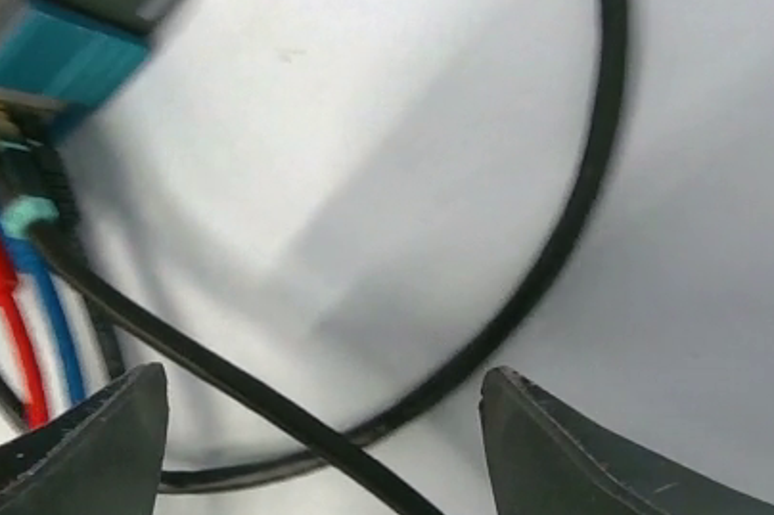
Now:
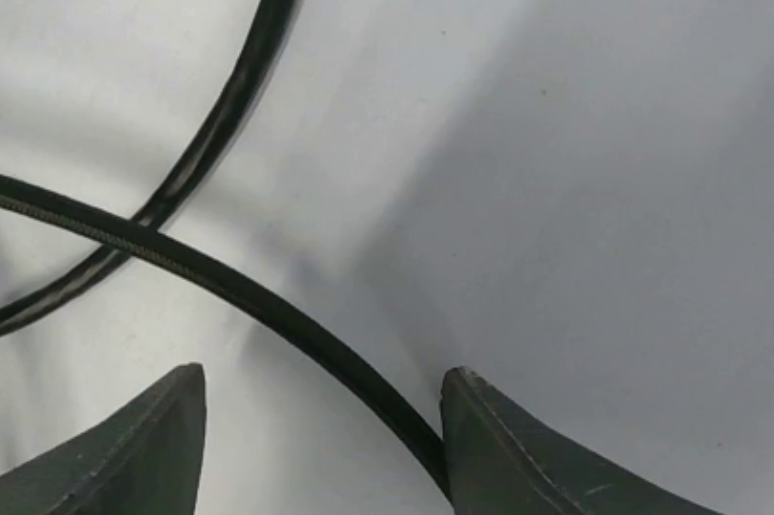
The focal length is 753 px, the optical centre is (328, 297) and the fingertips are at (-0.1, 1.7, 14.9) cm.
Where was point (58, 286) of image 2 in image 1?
[267, 467]
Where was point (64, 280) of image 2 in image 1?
[273, 464]
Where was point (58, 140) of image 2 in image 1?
[292, 337]
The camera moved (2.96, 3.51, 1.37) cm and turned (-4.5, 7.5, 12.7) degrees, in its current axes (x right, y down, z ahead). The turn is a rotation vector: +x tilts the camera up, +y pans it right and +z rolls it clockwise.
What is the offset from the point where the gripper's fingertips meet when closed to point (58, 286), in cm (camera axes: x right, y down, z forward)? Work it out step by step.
Same point in image 1: (267, 467)
Lens distortion: small
With the camera's turn undone = (267, 467) rotated by (4.5, -7.5, -12.7) degrees = (201, 429)
Disparity in x = 201 - 58 = 143 px
Pixels from centre = 201 - 328 = -127 px
Depth = (focal length * move right - pixels from centre * move ahead) / disparity = (753 * 2.96 - (-127) * 1.37) / 143 = (2228.88 - (-173.99)) / 143 = 2402.87 / 143 = 16.8 cm
Right of the camera = (x - centre x) * depth / focal length = (58 - 328) * 16.8 / 753 = -6.0 cm
Down from the camera = (y - centre y) * depth / focal length = (286 - 297) * 16.8 / 753 = -0.2 cm
Offset = (right, down, depth) - fingertips = (-6.0, -0.2, 16.8) - (-0.1, 1.7, 14.9) = (-5.9, -1.9, 1.9) cm
Between the fingers? no
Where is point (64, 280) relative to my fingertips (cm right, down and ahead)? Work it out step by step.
Same point in image 1: (273, 464)
Lens distortion: small
With the camera's turn undone = (273, 464) rotated by (4.5, -7.5, -12.7) degrees = (207, 424)
Disparity in y = 424 - 280 = 144 px
Pixels from centre = 424 - 297 = 127 px
Depth = (focal length * move down - pixels from centre * move ahead) / disparity = (753 * 3.51 - 127 * 1.37) / 144 = (2643.03 - 173.99) / 144 = 2469.04 / 144 = 17.1 cm
Right of the camera = (x - centre x) * depth / focal length = (64 - 328) * 17.1 / 753 = -6.0 cm
Down from the camera = (y - centre y) * depth / focal length = (280 - 297) * 17.1 / 753 = -0.4 cm
Offset = (right, down, depth) - fingertips = (-6.0, -0.4, 17.1) - (-0.1, 1.7, 14.9) = (-5.9, -2.1, 2.2) cm
Between the fingers? no
